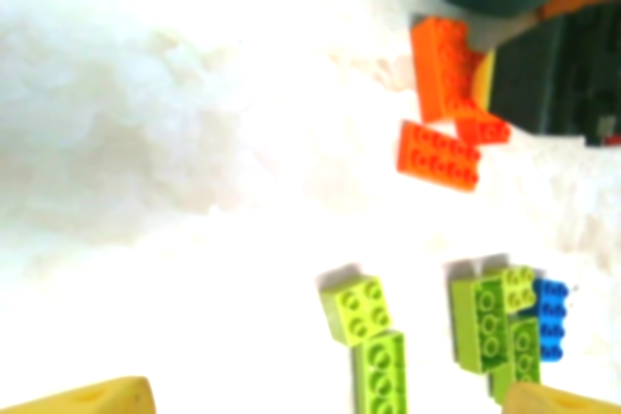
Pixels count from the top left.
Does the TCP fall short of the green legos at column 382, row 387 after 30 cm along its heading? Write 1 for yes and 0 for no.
0

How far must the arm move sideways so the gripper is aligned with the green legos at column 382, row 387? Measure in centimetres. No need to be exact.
Right: 3 cm

